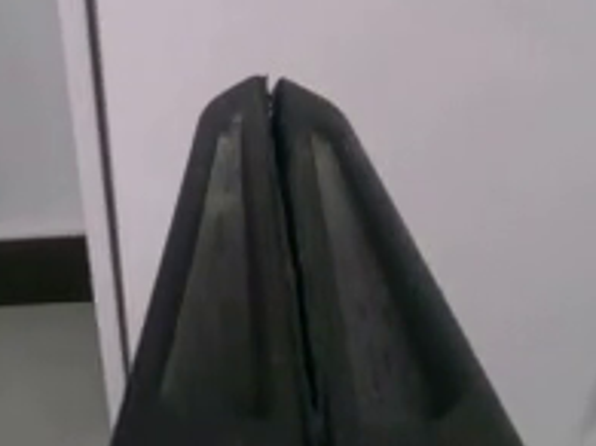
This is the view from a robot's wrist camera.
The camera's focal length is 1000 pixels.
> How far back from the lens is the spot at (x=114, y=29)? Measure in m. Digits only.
0.327
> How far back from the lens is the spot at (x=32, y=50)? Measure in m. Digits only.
0.616
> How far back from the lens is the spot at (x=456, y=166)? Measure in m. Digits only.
0.395
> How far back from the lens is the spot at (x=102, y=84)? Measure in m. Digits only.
0.343
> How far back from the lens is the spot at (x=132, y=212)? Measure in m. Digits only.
0.385
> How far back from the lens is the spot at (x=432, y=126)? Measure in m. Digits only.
0.379
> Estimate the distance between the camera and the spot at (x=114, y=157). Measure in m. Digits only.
0.366
